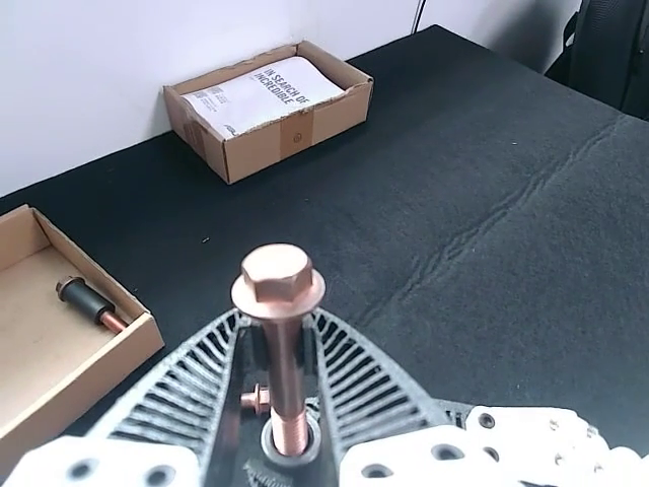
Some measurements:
1. Is the spot at pixel column 633, row 164 in front of the copper bolt near column 279, row 290, as seen from the camera? Answer yes or no.
No
2. Between the copper bolt near column 279, row 290 and the spot at pixel column 391, row 116, what's the distance in m? Use a full sentence.
As the crow flies, the copper bolt near column 279, row 290 to the spot at pixel column 391, row 116 is 0.457 metres.
3. Check whether the distance from the camera to the spot at pixel column 467, row 350 exceeds 0.2 metres. Answer yes or no.
Yes
4. So which is further, the spot at pixel column 391, row 116 or the spot at pixel column 197, row 194? Use a full sentence.
Comparing how far the spot at pixel column 391, row 116 and the spot at pixel column 197, row 194 are from the camera, the farther is the spot at pixel column 391, row 116.
5. How far is the spot at pixel column 137, row 70 from where the picture was taken in m? Use a full sentence.
From the lens, the spot at pixel column 137, row 70 is about 0.457 metres away.
6. For this image, determine the depth of the spot at pixel column 590, row 332. Measure in m. Use a full sentence.
The z-distance from the camera to the spot at pixel column 590, row 332 is 0.367 metres.
7. Tell me how far into the scene the spot at pixel column 421, row 180 sits, measured from the camera. Measure in m. Use a full sentence.
The range from the camera to the spot at pixel column 421, row 180 is 0.471 metres.
